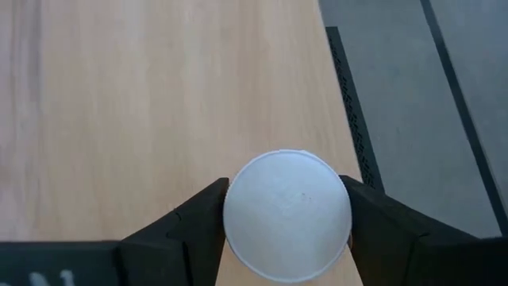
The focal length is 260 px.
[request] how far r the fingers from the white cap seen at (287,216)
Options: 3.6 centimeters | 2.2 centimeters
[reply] 2.2 centimeters
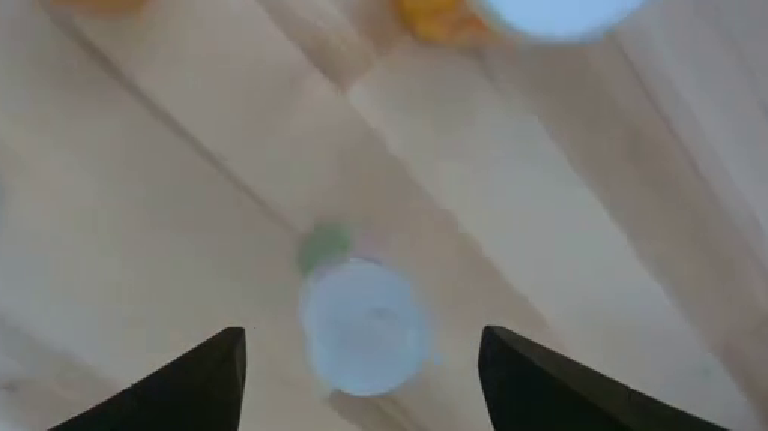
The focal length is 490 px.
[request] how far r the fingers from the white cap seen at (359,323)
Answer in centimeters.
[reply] 1.3 centimeters.
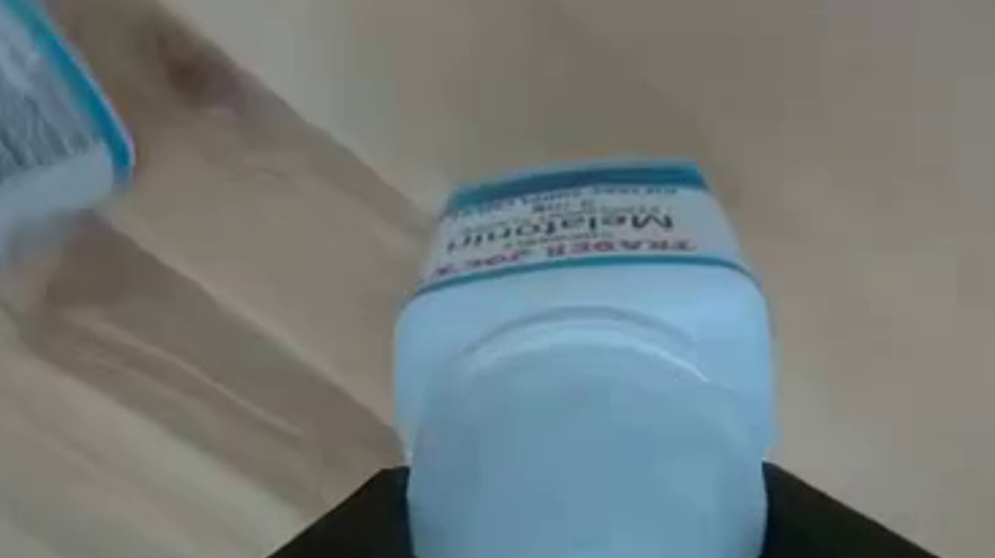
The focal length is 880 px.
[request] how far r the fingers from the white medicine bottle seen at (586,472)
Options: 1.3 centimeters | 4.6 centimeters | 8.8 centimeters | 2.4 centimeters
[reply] 2.4 centimeters
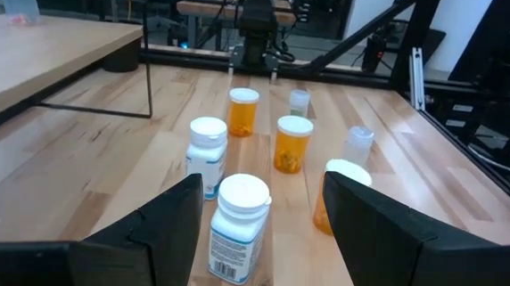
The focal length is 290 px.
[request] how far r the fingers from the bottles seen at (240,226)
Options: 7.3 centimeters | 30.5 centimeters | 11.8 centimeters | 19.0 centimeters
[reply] 11.8 centimeters
